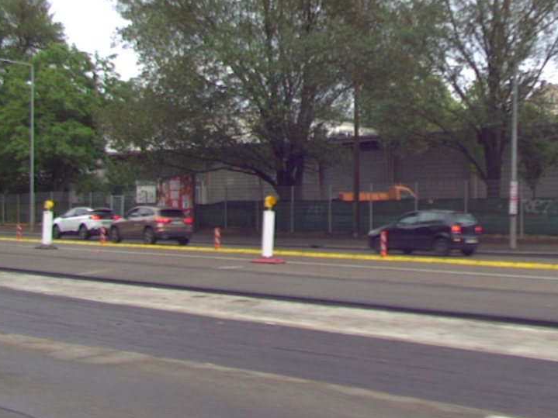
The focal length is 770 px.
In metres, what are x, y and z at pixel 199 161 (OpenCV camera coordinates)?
(-4.55, -2.69, 45.60)

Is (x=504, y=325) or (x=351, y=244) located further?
(x=351, y=244)

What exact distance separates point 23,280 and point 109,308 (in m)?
6.44

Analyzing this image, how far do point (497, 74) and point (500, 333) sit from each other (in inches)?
711

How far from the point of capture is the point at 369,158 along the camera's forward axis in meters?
48.3

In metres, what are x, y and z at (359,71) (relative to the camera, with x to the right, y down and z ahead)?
(3.07, -5.02, 28.94)

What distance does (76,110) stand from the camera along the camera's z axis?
5251cm

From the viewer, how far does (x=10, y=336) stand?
10.7 m

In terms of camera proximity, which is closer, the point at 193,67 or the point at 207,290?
the point at 207,290

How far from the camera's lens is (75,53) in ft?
190

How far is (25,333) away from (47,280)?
25.3 feet

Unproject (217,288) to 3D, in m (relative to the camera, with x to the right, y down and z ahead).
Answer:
(-1.13, 1.48, 14.97)

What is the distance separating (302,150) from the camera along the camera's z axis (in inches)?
1443

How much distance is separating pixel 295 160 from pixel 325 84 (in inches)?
355

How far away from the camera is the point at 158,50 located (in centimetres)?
3700

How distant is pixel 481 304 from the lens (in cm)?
1120

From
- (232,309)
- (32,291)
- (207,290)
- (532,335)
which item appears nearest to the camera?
(532,335)

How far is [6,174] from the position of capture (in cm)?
5774

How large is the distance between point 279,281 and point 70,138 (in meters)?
38.7

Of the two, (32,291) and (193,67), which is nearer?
(32,291)

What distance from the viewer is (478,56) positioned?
29.5 metres

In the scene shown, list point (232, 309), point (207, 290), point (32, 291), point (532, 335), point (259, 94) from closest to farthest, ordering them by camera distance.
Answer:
point (532, 335)
point (232, 309)
point (207, 290)
point (32, 291)
point (259, 94)

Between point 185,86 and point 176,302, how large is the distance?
21.2 meters
